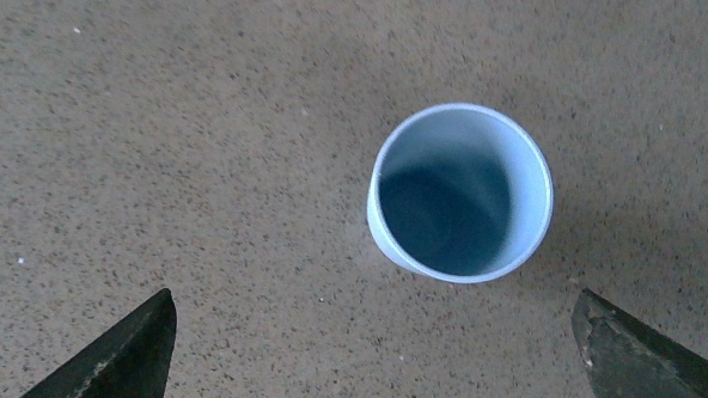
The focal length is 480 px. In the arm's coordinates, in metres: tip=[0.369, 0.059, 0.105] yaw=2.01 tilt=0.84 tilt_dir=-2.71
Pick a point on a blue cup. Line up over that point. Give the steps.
Blue cup: pixel (459, 193)
Going straight down, the gripper lands at: (331, 343)
Error right in the picture ≈ 0.077 m
Error up in the picture ≈ 0.088 m
Picture right, in the arm's axes = (cos(yaw), sin(yaw)) = (cos(2.01), sin(2.01)) = (-0.425, 0.905)
Picture up, in the arm's axes = (-sin(yaw), cos(yaw)) = (-0.905, -0.425)
Move = error right × picture right + error up × picture up = 0.077 × (-0.425, 0.905) + 0.088 × (-0.905, -0.425) = (-0.112, 0.032) m
New position = tip + move = (0.369, 0.059) + (-0.112, 0.032) = (0.257, 0.091) m
Length of the move = √((-0.112)² + 0.032²) = 0.116 m
Lined up already (within 0.02 m)? 0.116 ≥ 0.02, so no
